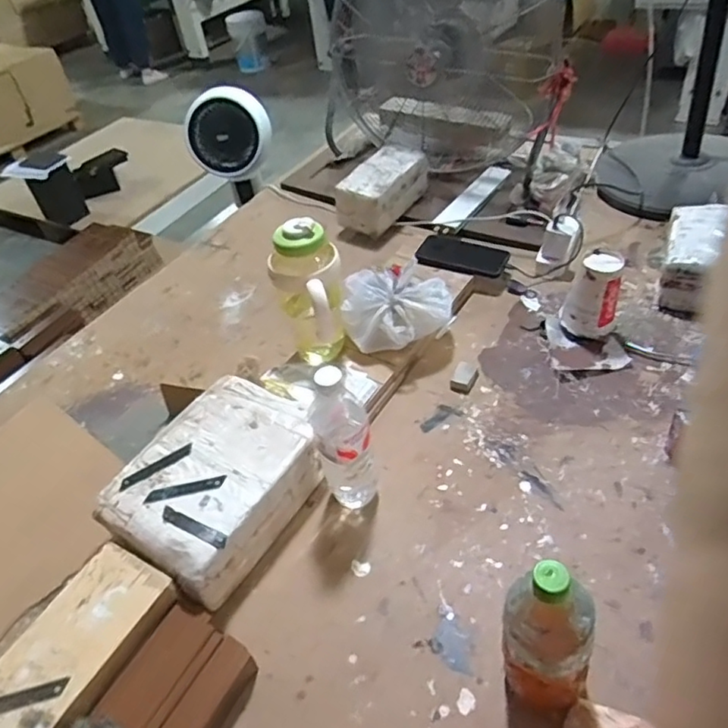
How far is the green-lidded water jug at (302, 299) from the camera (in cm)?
89.4
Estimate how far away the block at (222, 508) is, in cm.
78.7
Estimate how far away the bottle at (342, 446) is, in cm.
74.4
